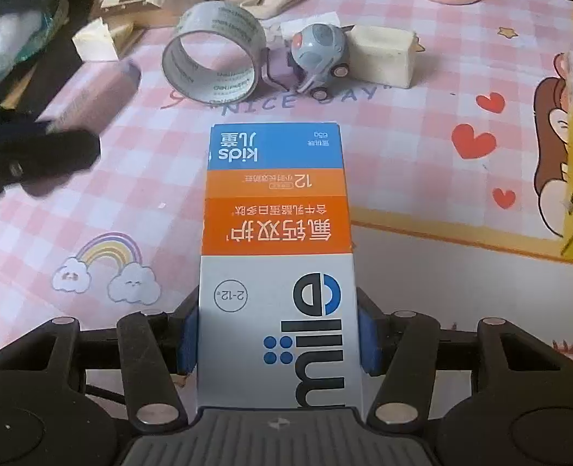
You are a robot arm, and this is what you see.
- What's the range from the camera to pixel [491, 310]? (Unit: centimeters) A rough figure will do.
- 21 centimetres.
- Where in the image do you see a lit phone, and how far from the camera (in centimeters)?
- No lit phone visible.
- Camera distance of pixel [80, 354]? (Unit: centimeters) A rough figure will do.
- 8 centimetres.
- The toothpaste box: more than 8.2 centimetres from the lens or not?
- Yes.
